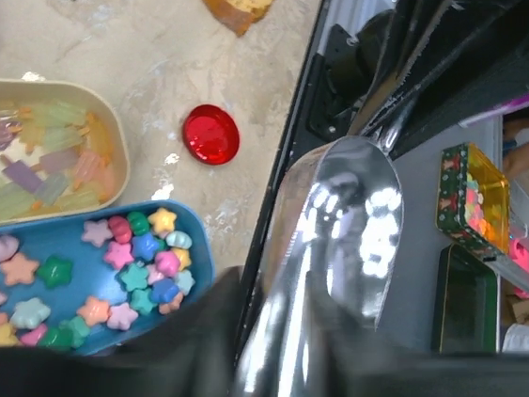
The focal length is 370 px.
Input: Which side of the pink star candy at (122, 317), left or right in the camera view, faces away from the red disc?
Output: left
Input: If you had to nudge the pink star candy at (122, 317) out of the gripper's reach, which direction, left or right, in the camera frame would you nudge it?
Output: left
